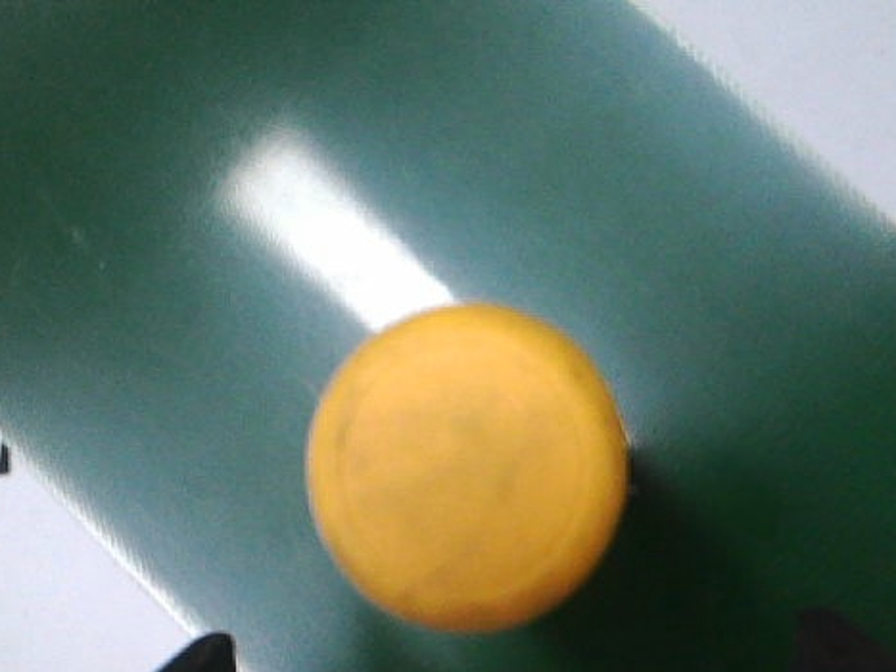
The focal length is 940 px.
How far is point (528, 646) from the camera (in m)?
0.183
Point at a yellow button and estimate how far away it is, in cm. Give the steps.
Position in the image: (467, 446)
Edges: (466, 306), (466, 628)
Size in the image = 628 - 306 = 322 px
Real size ≈ 4.0 cm
Depth = focal length * real size / size in the image = 940 * 4.0 / 322 = 11.7 cm
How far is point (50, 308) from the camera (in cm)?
19.5
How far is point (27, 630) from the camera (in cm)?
26.4
